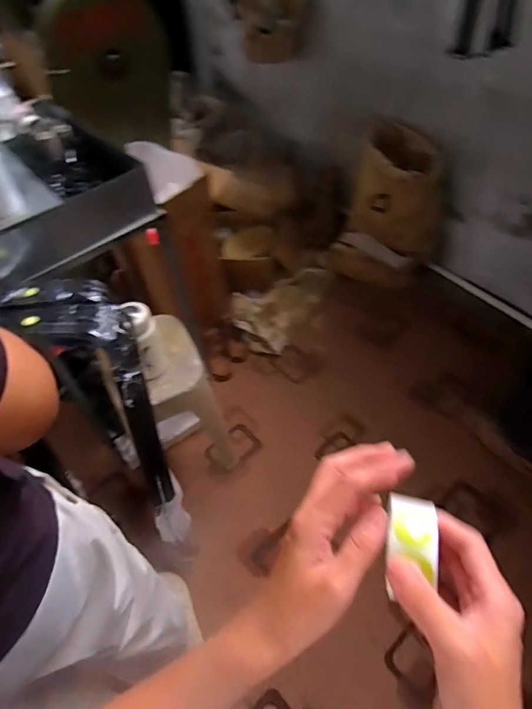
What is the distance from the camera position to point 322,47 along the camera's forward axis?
175.8 cm

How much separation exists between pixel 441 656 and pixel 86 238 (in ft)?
3.415

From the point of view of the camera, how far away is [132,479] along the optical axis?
155.1 centimetres

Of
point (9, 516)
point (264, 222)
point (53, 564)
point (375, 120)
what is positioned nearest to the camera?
point (9, 516)

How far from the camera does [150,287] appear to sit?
164.0 centimetres

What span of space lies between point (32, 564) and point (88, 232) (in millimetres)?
773

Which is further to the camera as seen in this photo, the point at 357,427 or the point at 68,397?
the point at 357,427

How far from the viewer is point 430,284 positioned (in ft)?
6.109

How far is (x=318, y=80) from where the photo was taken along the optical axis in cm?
185.0

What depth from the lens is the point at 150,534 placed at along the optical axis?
140.7 cm

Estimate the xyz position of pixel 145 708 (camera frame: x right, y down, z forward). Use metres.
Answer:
(-0.076, 0.221, 0.281)

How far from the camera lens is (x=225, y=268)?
5.966 feet

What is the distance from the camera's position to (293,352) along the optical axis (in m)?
1.802

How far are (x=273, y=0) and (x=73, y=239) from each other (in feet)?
4.520

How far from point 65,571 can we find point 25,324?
18.84 inches

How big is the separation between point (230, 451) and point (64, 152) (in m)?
1.013

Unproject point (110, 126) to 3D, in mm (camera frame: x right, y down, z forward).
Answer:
(-511, -751, 1476)

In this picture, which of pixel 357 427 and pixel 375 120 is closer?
pixel 357 427

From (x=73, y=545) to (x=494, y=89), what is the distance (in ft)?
5.720

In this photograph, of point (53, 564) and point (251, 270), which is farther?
point (251, 270)

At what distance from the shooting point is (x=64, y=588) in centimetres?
54.6

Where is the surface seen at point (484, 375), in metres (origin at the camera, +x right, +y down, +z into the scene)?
(0.781, 0.077, 1.609)

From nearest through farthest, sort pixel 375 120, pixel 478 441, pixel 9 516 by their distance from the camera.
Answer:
pixel 9 516 < pixel 478 441 < pixel 375 120
